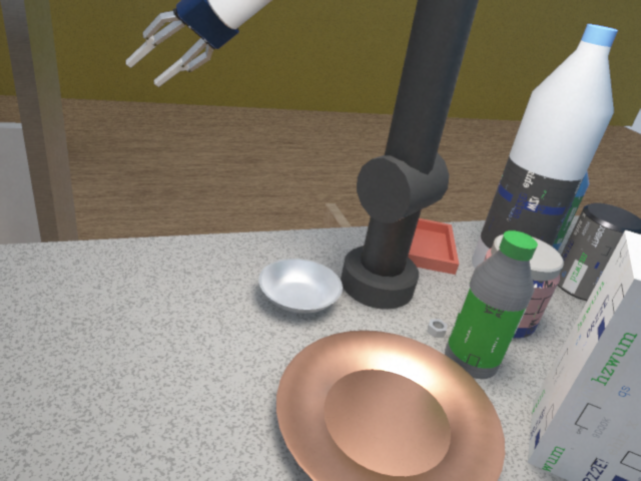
Q: Where along the depth axis is the nut near (437, 328), counting from the camera, in m?
A: 0.558 m.
Q: Please report the distance between the lens and the spot at pixel (389, 466). I need it in m.
A: 0.398 m.
Q: Is it the case that the can near (593, 247) lies farther from the camera than the plate near (387, 413)? Write 1 for yes and 0 for no.
A: 1
Q: Give the depth of the bottle near (553, 145) relative to the camera. I need it in m.
A: 0.555 m.
